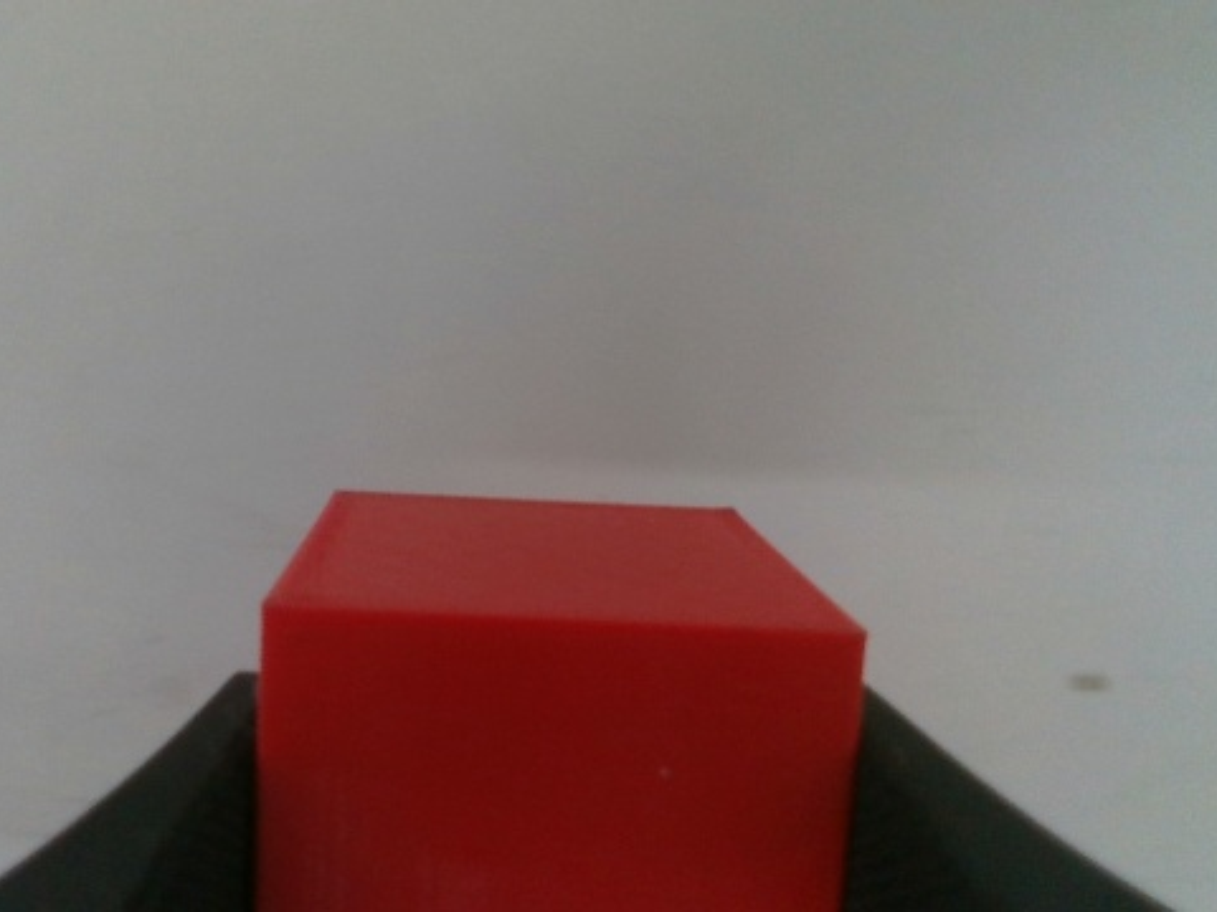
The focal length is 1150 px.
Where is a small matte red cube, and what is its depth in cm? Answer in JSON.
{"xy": [559, 685], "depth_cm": 9.8}
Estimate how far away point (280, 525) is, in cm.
20.2
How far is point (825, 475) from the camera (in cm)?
19.8
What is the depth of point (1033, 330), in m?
0.194
